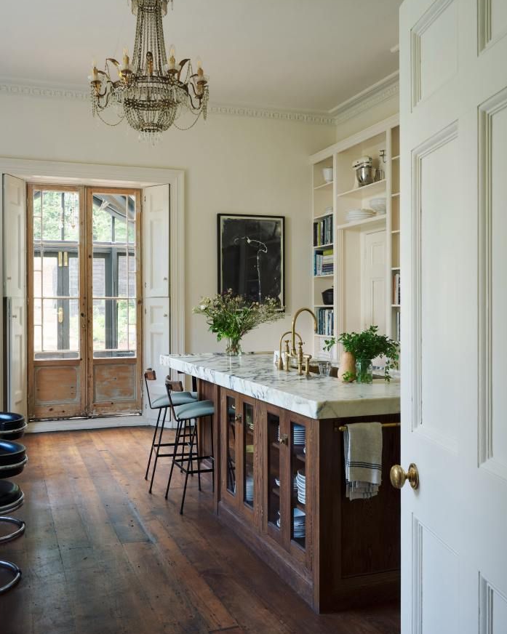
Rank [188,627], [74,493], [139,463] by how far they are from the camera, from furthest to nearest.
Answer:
[139,463] → [74,493] → [188,627]

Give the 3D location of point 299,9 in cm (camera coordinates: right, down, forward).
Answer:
(37, -251, 507)

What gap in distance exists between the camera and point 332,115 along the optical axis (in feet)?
25.5

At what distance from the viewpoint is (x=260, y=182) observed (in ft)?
24.7

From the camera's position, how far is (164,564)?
3319 millimetres

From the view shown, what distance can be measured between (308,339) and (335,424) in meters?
5.01

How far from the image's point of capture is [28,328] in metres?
7.03

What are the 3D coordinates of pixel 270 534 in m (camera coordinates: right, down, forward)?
(0.09, 1.13, 3.25)

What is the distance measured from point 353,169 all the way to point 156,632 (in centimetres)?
560

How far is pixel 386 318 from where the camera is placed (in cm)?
635

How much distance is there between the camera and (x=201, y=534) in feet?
12.3

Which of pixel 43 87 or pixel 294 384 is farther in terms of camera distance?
pixel 43 87

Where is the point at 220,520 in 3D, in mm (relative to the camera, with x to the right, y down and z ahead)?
(-214, 1305, 3972)

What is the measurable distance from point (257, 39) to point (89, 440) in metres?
4.29

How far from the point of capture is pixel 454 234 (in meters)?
1.33

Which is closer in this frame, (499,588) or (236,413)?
(499,588)

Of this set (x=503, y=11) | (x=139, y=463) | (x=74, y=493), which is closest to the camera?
(x=503, y=11)

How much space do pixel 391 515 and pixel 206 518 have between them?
1.54 metres

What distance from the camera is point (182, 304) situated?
23.4 feet

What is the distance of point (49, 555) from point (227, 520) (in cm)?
107

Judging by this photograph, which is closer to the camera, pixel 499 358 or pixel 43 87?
pixel 499 358

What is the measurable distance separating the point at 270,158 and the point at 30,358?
368 cm

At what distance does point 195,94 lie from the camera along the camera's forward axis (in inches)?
170
